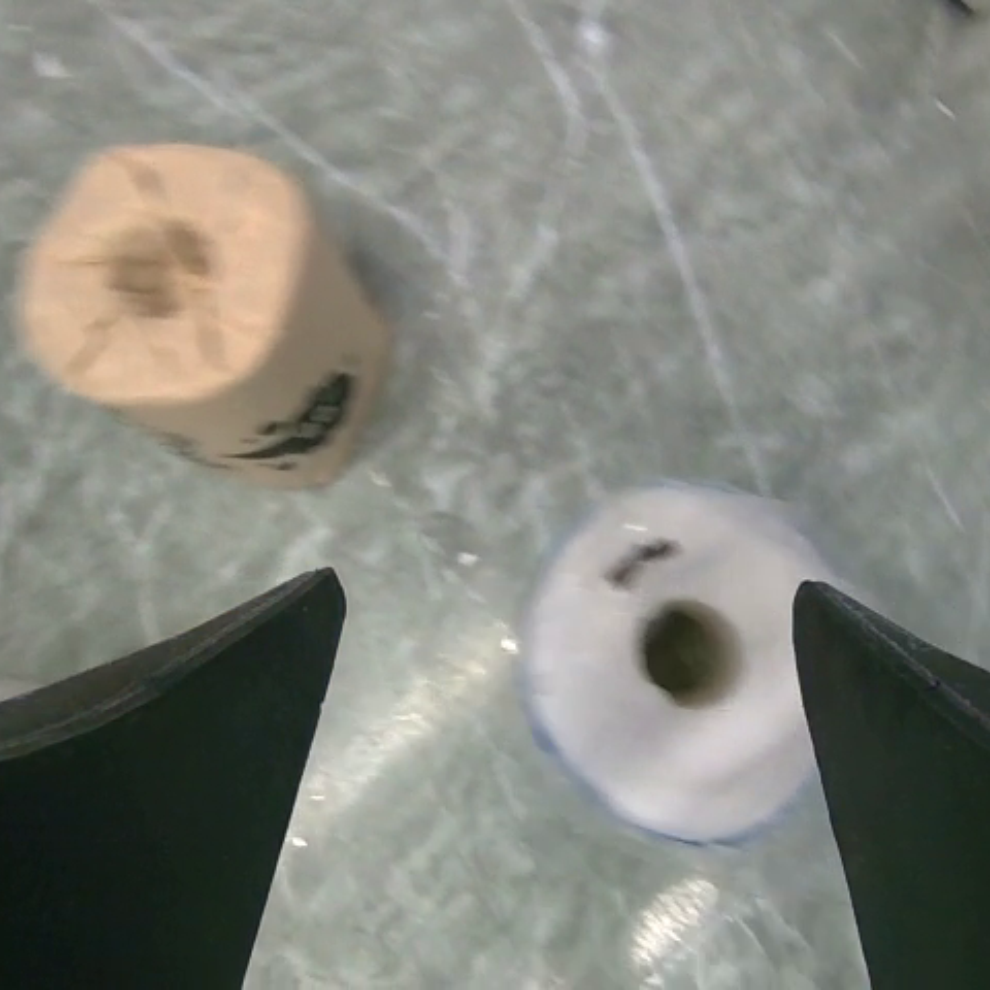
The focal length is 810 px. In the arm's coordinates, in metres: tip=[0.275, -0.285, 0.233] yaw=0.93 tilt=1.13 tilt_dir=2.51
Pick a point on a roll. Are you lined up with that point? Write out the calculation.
Roll: at (661, 679)
Going straight down, the gripper lands at: (584, 643)
Offset right in the image ≈ 0.025 m
Offset up in the image ≈ -0.011 m
Image right, in the arm's axes = (cos(yaw), sin(yaw)) = (cos(0.93), sin(0.93)) = (0.598, 0.802)
Image up, in the arm's axes = (-sin(yaw), cos(yaw)) = (-0.802, 0.598)
Move = offset right × image right + offset up × image up = 0.025 × (0.598, 0.802) + (-0.011) × (-0.802, 0.598) = (0.024, 0.013) m
New position = tip + move = (0.275, -0.285) + (0.024, 0.013) = (0.299, -0.272) m
Length of the move = √(0.024² + 0.013²) = 0.027 m
Lined up (within 0.02 m)? 0.027 ≥ 0.02, so no
